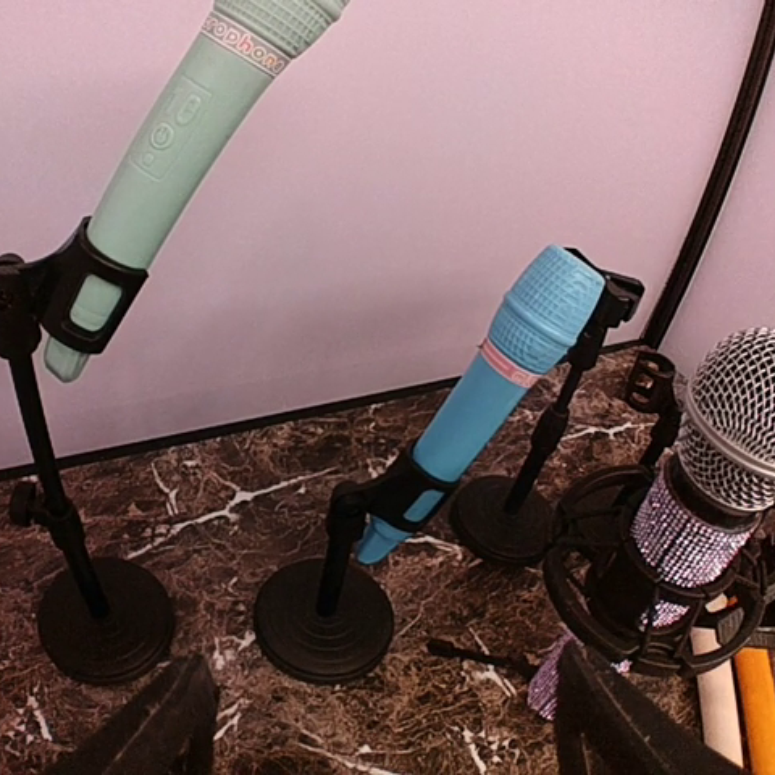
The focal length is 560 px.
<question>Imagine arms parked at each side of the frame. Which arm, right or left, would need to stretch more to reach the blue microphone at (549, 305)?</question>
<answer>Left</answer>
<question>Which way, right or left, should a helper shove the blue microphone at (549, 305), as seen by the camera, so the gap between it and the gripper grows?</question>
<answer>Right</answer>
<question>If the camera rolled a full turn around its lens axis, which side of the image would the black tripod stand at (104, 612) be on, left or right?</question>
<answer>Left</answer>
